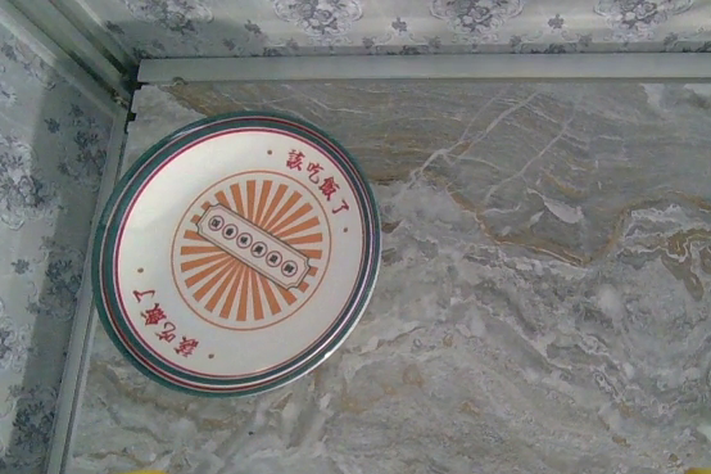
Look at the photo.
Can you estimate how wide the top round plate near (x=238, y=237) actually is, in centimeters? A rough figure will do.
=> 20
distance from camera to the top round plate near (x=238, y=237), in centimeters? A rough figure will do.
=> 34
